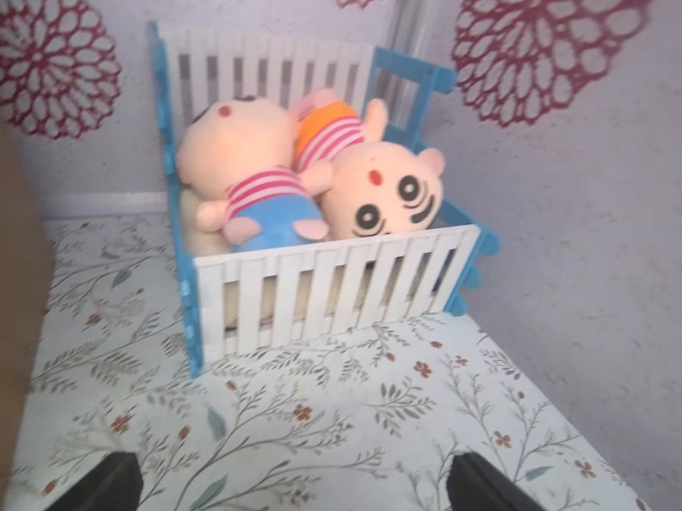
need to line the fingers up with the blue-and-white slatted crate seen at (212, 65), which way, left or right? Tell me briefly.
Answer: Left, no doubt.
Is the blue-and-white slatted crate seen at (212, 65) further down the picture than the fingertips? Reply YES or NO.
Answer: NO.
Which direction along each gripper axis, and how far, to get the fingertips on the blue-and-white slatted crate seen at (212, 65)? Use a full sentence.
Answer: Shift 10.0 centimeters to the left, 12.4 centimeters up and 40.5 centimeters forward.
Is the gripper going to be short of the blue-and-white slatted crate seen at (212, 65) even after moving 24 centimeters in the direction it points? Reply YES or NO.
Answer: YES.
